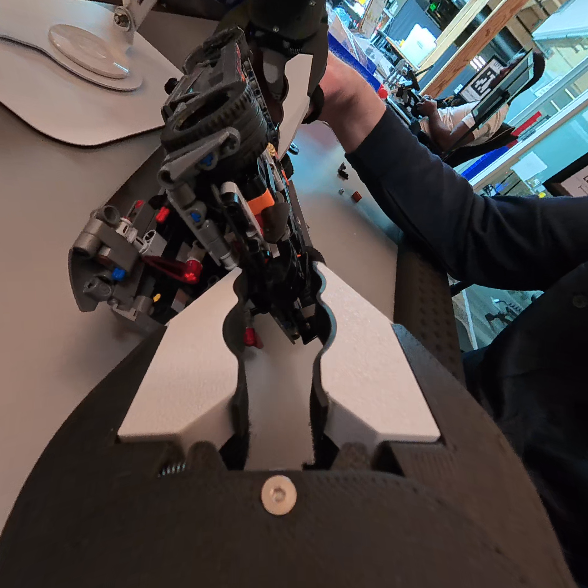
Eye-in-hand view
Input: How far from the camera would you say the round disc at (93, 60) is? Answer in a sentence.
Output: That's 9.9 in.
Input: What's the camera depth reading for the spot at pixel (126, 433)? Tell me briefly.
Output: Approximately 2.4 in.
Input: Which has the larger depth value, the partly built lego car at (220, 190) or the spot at pixel (499, 228)? Answer in a sentence.
Output: That's the spot at pixel (499, 228).
Input: the depth at the spot at pixel (282, 291)? Tell me briefly.
Output: Roughly 5.3 in from the viewpoint.
Input: Who's farther from the camera here, the spot at pixel (5, 464) or the spot at pixel (362, 207)? Answer in a sentence.
Output: The farther one is the spot at pixel (362, 207).
Input: Using depth, how far is the spot at pixel (282, 291) from the round disc at (93, 60)? Answer in a sentence.
Output: I get 11.7 in.
Input: Less than 5 in from the camera: is that where the spot at pixel (325, 26) is? Yes or no?
Output: no
Input: Between the partly built lego car at (220, 190) and the spot at pixel (362, 207), what's the distance? Tell me briefly.
Output: ~16.0 in
